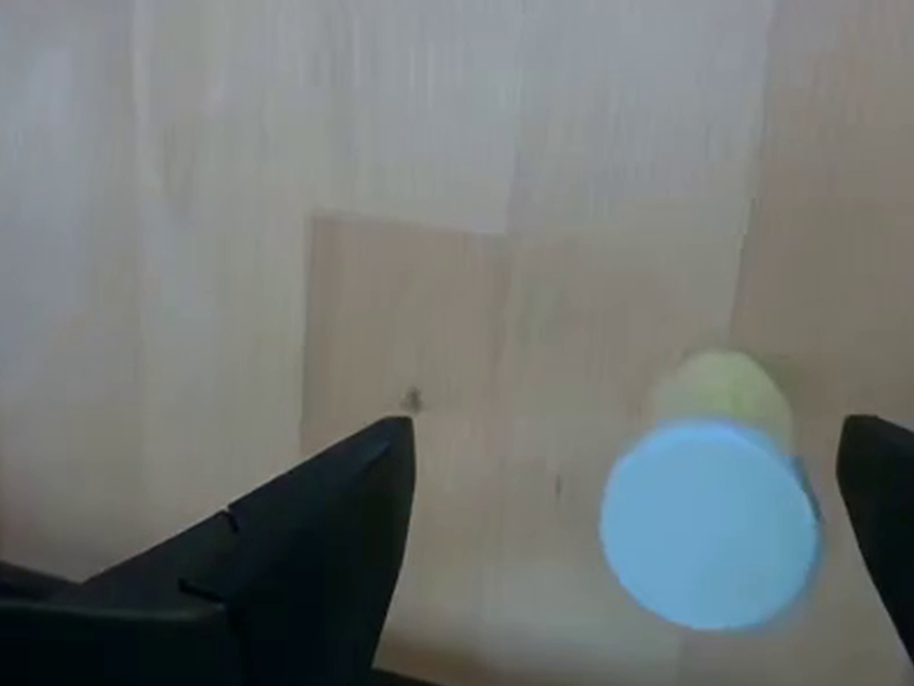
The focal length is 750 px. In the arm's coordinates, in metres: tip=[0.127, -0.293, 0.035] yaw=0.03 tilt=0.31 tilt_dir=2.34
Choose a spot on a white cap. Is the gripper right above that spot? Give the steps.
White cap: pixel (712, 528)
Where the gripper would land: (621, 454)
Offset right in the image: about 0.013 m
Offset up in the image: about -0.002 m
Image right, in the arm's axes = (cos(yaw), sin(yaw)) = (cos(0.03), sin(0.03)) = (1.000, 0.030)
Image up, in the arm's axes = (-sin(yaw), cos(yaw)) = (-0.030, 1.000)
Move = offset right * image right + offset up * image up = 0.013 * (1.000, 0.030) + (-0.002) * (-0.030, 1.000) = (0.013, -0.002) m
New position = tip + move = (0.127, -0.293) + (0.013, -0.002) = (0.140, -0.295) m
Distance to move = sqrt(0.013^2 + (-0.002)^2) = 0.013 m
Lined up (within 0.02 m)? 0.013 < 0.02, so yes
